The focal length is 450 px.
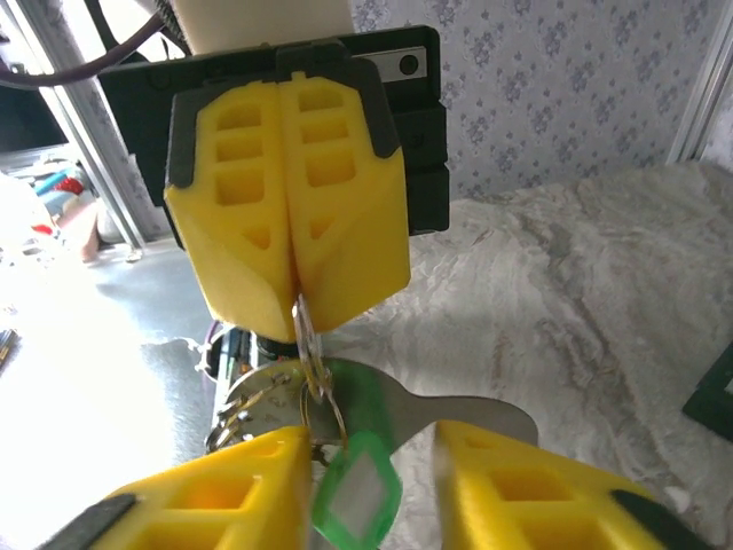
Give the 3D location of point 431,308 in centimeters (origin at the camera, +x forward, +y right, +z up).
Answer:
(58.7, 8.3, -4.3)

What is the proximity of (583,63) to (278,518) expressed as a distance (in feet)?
2.742

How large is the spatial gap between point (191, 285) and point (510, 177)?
58.8 centimetres

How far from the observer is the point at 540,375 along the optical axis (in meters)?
0.491

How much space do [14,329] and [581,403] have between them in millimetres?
752

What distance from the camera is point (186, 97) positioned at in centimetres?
11.1

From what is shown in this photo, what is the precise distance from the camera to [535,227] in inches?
27.37

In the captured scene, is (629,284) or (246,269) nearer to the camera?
(246,269)

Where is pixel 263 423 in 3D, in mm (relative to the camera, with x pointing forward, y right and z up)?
(117, -27, -39)

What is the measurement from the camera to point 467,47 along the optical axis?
2.202 feet

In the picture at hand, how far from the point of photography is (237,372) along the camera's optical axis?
536 mm

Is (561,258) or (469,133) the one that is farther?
(469,133)

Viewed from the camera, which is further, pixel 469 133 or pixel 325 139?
pixel 469 133

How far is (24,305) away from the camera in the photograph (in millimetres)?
674

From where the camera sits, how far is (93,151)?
659 mm

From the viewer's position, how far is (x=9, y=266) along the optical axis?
764 mm

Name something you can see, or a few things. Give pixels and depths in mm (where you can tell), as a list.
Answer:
- key (356, 494)
- keyring (307, 345)
- marbled counter (596, 298): 569 mm

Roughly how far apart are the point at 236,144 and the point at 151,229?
2.496 feet
